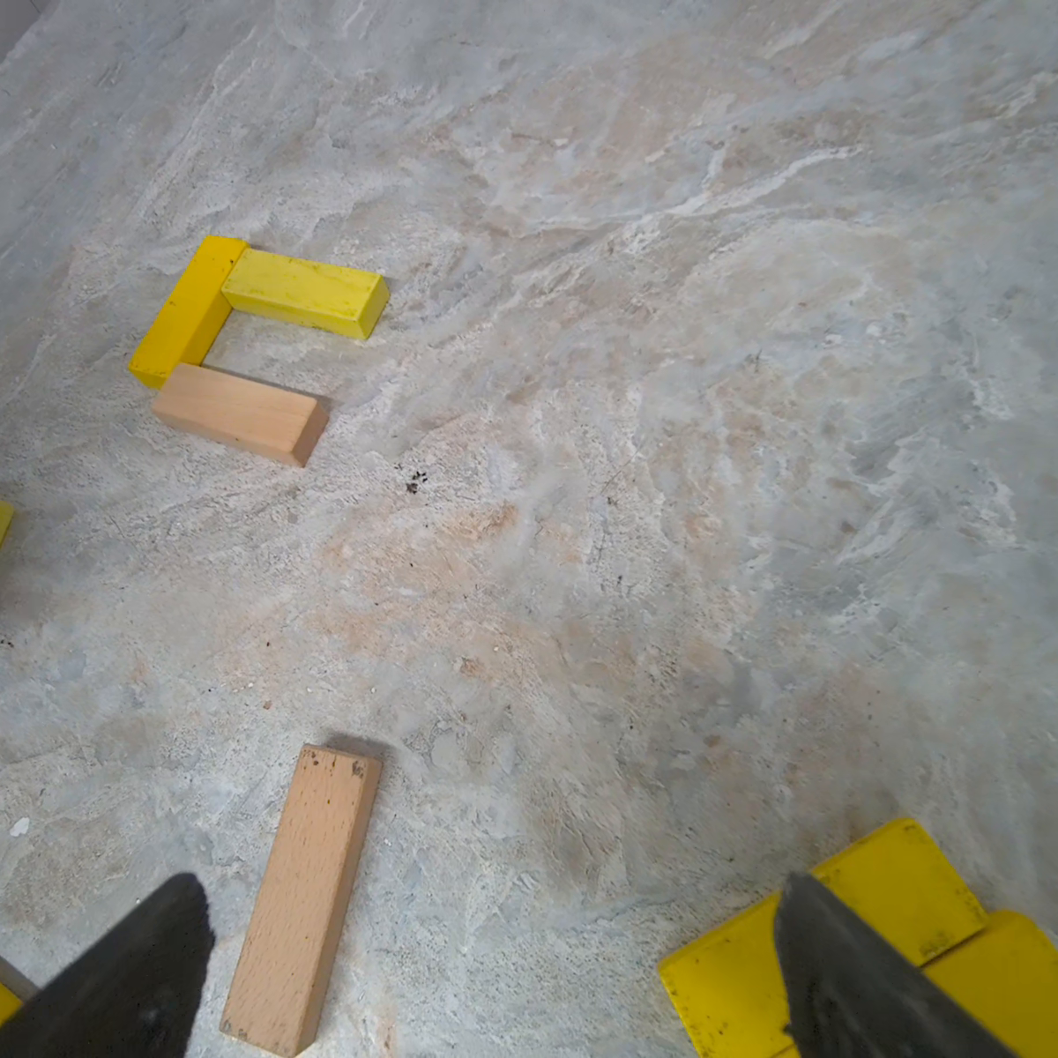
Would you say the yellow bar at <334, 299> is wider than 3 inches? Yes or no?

no

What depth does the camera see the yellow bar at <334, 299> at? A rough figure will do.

0.31 meters

